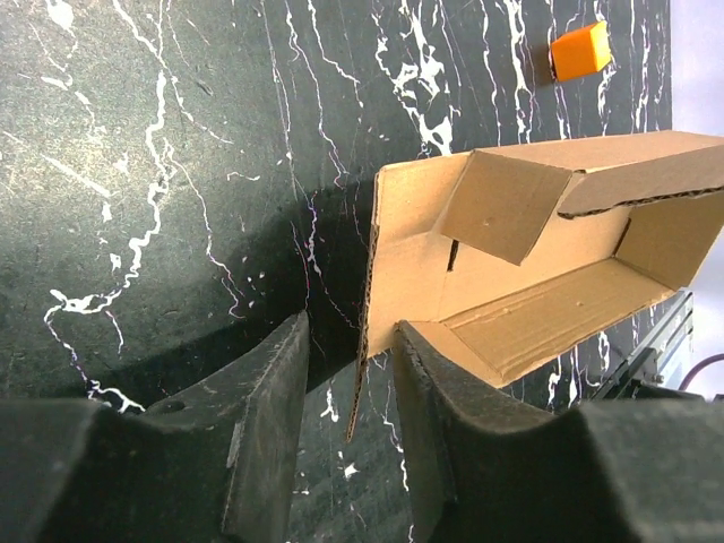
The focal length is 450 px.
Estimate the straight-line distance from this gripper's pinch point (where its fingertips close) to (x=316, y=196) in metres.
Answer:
0.062

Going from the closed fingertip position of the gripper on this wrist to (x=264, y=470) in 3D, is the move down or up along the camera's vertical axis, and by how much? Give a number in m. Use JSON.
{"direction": "down", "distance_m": 0.019}

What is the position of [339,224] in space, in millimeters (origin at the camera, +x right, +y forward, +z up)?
(-6, 191, 21)

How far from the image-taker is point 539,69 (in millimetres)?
308

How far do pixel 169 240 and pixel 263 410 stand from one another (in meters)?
0.082

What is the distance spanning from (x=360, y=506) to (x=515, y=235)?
0.143m

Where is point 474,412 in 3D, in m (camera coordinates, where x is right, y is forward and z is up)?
(0.020, 0.073, -0.023)

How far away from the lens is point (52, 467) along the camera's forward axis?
3.1cm

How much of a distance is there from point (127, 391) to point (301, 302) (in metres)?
0.070

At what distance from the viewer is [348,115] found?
0.631 ft

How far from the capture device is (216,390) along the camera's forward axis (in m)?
0.084

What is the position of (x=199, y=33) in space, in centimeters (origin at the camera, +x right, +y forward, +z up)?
(-5.2, 14.7, 8.1)

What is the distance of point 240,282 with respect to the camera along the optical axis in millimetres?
161

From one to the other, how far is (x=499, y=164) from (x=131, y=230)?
12.1 cm

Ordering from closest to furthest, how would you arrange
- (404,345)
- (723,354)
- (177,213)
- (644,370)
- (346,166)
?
(404,345) < (177,213) < (346,166) < (644,370) < (723,354)

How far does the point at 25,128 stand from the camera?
0.116 meters

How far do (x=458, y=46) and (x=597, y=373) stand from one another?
32.4 centimetres

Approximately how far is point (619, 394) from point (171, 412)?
18.81 inches

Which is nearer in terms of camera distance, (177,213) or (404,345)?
(404,345)

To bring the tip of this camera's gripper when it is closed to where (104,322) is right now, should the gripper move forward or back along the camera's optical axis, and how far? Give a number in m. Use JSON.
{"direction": "back", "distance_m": 0.018}

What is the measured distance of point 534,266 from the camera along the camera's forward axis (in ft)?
0.827

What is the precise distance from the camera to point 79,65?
0.124 metres

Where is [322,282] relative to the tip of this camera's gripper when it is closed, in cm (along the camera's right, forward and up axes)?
(-1.1, 3.7, 1.6)

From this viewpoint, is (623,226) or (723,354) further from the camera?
(723,354)

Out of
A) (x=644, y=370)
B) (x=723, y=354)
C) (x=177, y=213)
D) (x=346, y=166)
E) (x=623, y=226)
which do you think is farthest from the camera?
(x=723, y=354)

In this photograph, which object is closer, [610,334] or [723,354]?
[610,334]

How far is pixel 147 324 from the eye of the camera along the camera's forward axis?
0.458 ft
